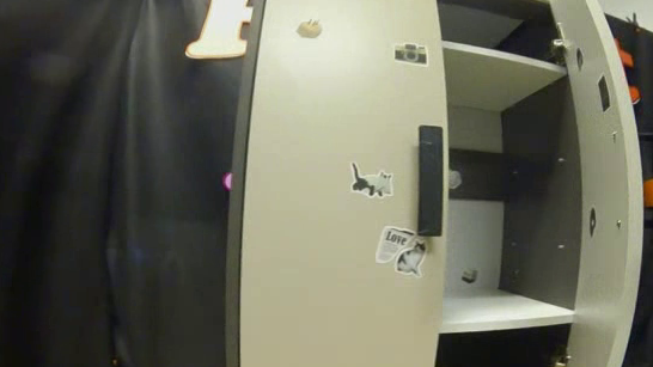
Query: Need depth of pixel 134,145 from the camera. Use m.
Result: 0.848m.
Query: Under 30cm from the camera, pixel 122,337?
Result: No.
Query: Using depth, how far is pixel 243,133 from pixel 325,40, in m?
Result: 0.182m.
